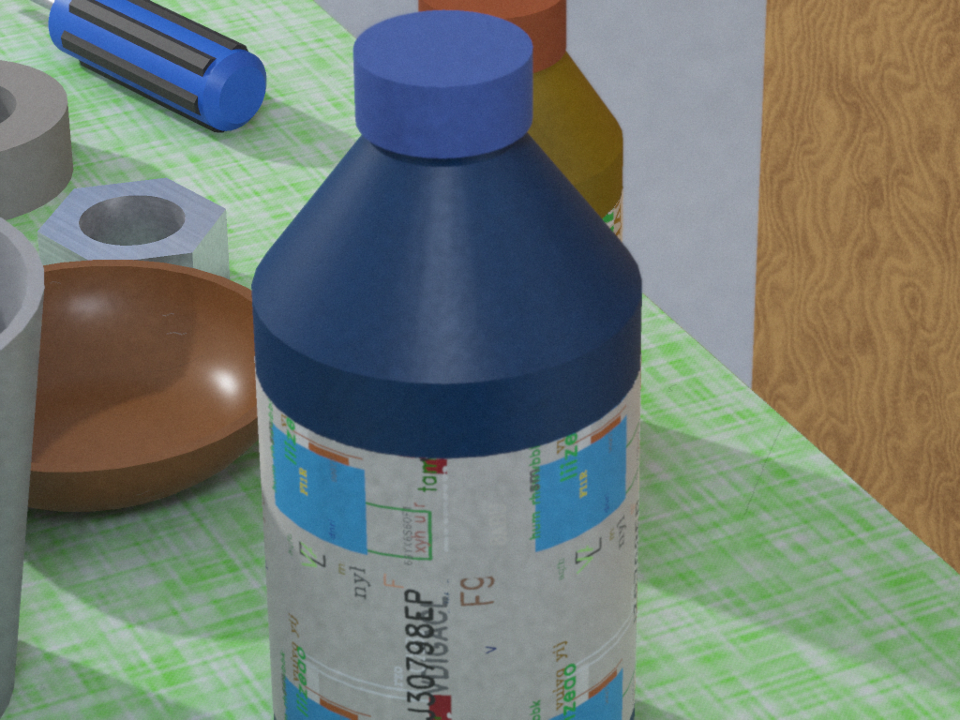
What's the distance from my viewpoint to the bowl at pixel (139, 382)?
0.727 m
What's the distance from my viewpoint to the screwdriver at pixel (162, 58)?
0.841 m
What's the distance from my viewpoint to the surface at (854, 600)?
0.659 m
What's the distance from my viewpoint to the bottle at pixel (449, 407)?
0.538 m
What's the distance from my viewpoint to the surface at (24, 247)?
0.605 m
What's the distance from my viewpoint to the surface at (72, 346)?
0.733 m
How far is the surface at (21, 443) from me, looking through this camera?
0.595 m
